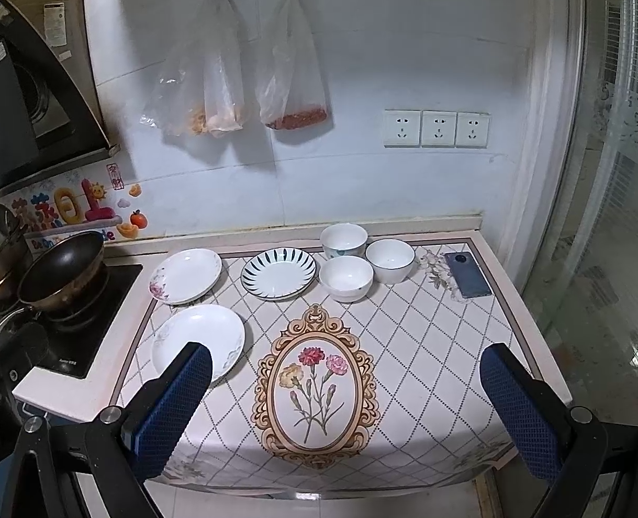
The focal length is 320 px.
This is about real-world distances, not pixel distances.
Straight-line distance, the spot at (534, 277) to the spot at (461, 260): 21.4 cm.
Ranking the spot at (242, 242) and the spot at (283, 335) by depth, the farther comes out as the spot at (242, 242).
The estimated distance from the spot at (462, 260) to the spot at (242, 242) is 57.7 cm.
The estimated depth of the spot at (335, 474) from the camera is 50.0 cm.
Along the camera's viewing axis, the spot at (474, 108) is 63.1 cm out.
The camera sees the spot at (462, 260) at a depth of 73.8 cm.
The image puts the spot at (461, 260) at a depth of 73.8 cm.
